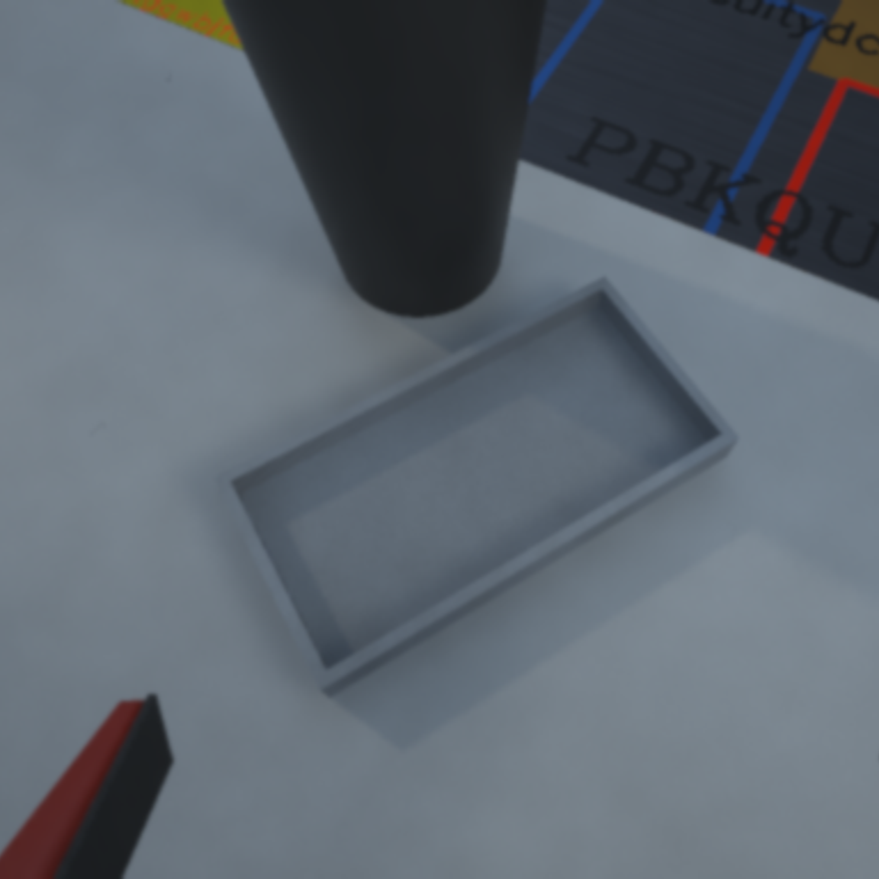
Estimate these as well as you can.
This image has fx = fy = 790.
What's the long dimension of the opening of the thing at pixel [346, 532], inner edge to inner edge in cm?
10.3
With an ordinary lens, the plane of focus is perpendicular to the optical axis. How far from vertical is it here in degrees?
64
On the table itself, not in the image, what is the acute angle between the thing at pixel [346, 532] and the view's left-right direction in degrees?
30
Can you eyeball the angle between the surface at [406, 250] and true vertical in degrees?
6
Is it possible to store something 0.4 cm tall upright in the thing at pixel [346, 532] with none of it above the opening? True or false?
true
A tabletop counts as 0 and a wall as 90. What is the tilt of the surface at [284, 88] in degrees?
84
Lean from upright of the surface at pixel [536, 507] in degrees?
90
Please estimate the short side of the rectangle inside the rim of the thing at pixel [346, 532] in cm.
4.9
